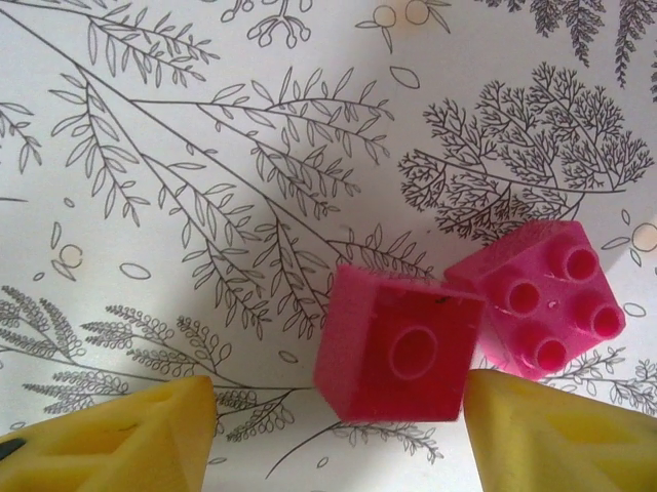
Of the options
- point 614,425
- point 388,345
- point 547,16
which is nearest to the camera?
point 614,425

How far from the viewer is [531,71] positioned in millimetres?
112

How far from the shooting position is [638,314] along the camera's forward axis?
0.402ft

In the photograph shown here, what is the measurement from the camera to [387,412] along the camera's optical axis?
93 mm

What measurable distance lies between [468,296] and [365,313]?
0.03 meters

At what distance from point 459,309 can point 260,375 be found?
0.06 meters

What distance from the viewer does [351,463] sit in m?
0.12

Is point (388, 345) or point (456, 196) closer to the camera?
point (388, 345)

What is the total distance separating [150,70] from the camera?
102 millimetres

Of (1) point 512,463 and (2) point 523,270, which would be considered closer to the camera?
(1) point 512,463

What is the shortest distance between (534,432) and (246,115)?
0.310 ft

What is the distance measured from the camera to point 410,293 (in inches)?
3.53

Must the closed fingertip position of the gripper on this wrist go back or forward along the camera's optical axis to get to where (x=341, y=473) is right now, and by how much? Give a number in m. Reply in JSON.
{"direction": "forward", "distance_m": 0.023}

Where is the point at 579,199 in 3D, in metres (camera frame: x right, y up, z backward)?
(0.073, 0.014, -0.117)

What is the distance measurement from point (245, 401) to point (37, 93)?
9.7 cm

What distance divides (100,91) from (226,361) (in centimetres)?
7.8

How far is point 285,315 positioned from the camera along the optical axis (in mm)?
111

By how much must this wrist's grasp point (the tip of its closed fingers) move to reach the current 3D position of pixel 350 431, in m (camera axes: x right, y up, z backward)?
(0.004, -0.019, -0.022)

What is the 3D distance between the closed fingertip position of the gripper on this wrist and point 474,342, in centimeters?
3.4

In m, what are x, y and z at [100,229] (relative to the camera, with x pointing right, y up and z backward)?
(-0.061, 0.005, -0.104)

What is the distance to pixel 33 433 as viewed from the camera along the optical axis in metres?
0.07

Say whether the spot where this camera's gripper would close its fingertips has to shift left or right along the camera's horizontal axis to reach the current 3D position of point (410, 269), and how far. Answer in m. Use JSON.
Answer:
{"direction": "right", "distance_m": 0.020}

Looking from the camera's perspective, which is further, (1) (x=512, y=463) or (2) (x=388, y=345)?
(2) (x=388, y=345)

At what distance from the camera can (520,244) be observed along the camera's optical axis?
10.3 cm

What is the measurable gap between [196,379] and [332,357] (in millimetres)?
34

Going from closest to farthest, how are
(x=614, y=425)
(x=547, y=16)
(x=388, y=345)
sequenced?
1. (x=614, y=425)
2. (x=388, y=345)
3. (x=547, y=16)

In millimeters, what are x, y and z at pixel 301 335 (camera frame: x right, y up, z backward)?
(-9, -25, -112)
